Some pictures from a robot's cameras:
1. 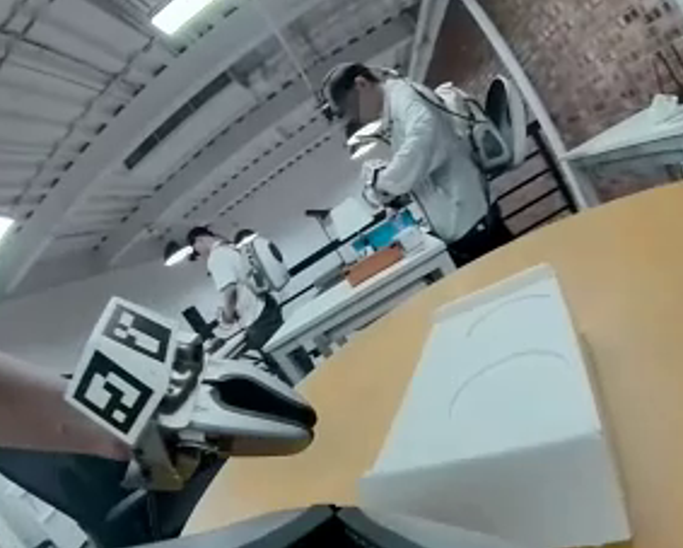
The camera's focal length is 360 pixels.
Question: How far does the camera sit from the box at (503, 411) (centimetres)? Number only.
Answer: 18.1

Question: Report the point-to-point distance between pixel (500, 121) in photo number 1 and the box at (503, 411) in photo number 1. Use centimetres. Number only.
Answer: 166.1

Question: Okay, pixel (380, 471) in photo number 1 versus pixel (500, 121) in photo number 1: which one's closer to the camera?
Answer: pixel (380, 471) in photo number 1

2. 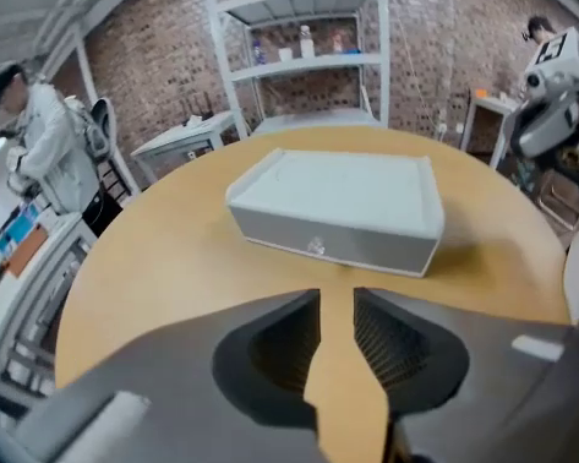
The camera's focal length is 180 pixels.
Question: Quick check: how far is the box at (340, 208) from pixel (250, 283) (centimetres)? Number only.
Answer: 14.3

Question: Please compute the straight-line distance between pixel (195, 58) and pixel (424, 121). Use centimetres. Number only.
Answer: 254.4

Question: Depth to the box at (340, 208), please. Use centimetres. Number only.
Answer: 17.9

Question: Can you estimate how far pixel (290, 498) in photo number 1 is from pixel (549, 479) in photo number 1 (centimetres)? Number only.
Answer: 29.2

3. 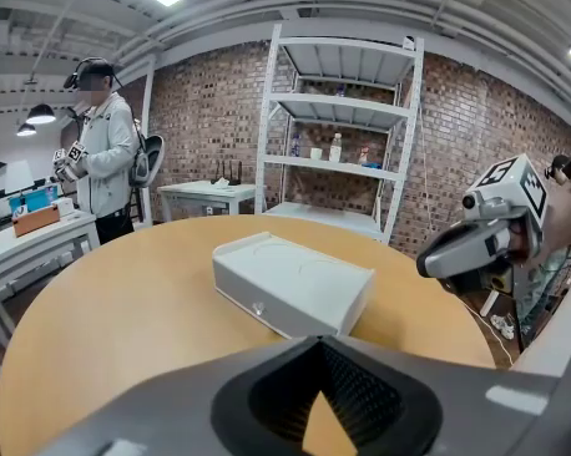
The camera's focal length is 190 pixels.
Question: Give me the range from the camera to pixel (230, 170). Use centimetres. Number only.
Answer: 231.3

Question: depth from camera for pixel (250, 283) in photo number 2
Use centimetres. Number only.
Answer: 23.3

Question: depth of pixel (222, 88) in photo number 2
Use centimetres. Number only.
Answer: 160.2

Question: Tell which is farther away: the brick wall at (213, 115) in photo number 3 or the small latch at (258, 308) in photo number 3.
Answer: brick wall

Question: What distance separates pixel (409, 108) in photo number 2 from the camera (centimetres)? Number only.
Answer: 132.3

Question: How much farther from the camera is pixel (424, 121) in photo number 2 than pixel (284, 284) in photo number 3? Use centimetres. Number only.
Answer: 112.2

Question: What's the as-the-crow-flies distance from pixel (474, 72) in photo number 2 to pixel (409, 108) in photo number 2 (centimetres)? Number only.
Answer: 86.7

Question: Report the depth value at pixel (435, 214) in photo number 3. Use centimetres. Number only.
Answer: 158.3

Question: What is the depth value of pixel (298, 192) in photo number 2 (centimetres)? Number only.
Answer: 21.1

